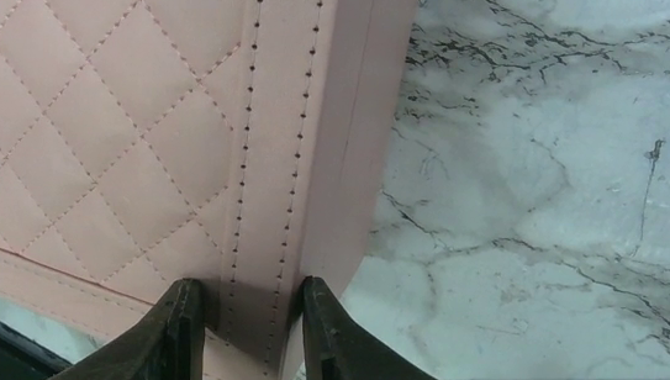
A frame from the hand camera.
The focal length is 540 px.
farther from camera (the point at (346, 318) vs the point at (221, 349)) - The point at (221, 349)
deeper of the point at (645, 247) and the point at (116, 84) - The point at (645, 247)
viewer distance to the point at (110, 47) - 125 mm
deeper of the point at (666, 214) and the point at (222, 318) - The point at (666, 214)
